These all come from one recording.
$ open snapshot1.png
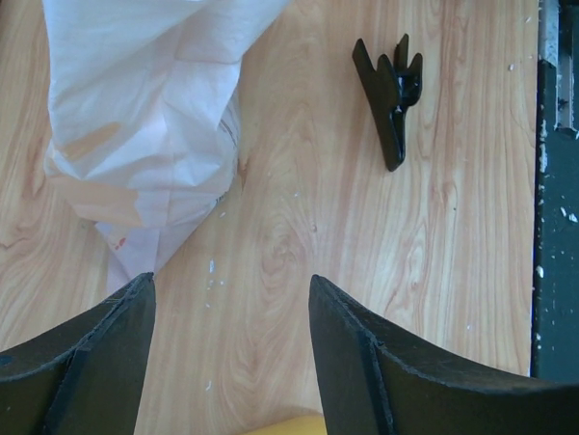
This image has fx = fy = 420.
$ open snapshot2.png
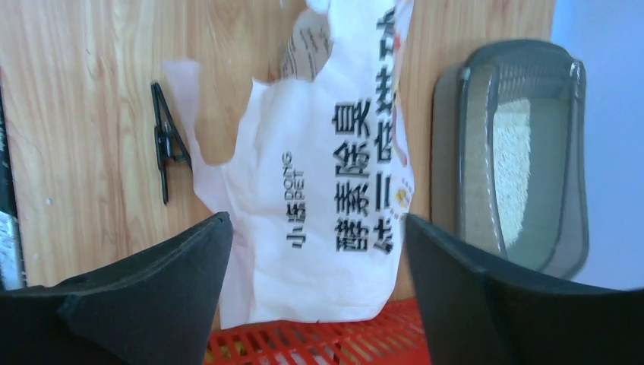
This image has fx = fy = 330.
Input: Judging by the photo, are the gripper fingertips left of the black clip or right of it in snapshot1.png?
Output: left
